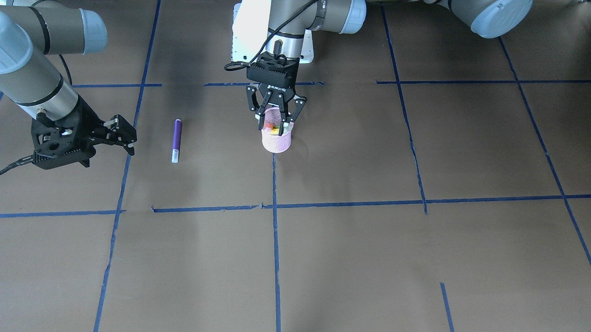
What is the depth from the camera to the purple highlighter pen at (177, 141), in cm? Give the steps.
Opposite edges: (174, 163), (180, 119)
Actual size: about 13.2 cm
Size in the image = sqrt((180 - 174)^2 + (163 - 119)^2) = 44 px
Focal length: about 320 px
Depth = focal length * actual size / size in the image = 320 * 13.2 / 44 = 96.0 cm
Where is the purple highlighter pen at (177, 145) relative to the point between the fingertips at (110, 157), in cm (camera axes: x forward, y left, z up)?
21.5, -6.0, 4.1
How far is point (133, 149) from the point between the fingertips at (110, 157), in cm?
5.5
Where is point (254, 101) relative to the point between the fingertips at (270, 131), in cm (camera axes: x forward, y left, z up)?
-3.7, 3.5, 6.4
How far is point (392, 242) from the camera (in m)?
0.81
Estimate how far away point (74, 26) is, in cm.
54.3
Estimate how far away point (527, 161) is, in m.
0.92
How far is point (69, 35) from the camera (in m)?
0.54
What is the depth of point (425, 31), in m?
1.12
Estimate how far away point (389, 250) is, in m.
0.81
